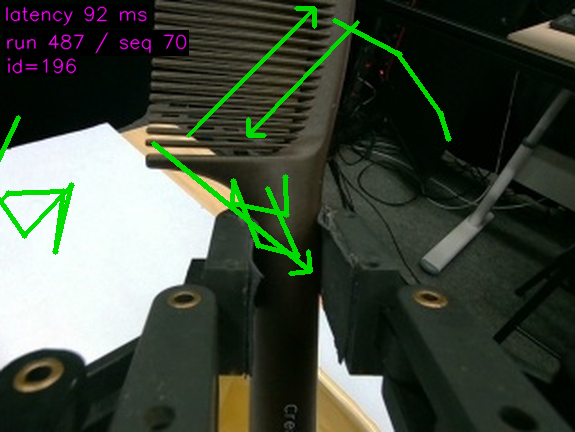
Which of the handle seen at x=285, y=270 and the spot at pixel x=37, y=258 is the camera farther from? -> The spot at pixel x=37, y=258
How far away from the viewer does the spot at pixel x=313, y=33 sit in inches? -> 3.9 inches
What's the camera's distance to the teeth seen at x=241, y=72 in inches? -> 3.8 inches
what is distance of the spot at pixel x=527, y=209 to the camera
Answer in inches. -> 71.3 inches
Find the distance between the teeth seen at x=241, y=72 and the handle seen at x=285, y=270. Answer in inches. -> 2.0 inches
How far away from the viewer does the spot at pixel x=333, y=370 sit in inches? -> 11.8 inches
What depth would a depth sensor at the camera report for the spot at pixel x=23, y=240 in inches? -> 12.8 inches
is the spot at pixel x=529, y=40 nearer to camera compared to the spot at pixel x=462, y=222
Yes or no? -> Yes
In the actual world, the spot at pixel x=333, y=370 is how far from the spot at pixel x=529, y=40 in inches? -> 35.2 inches
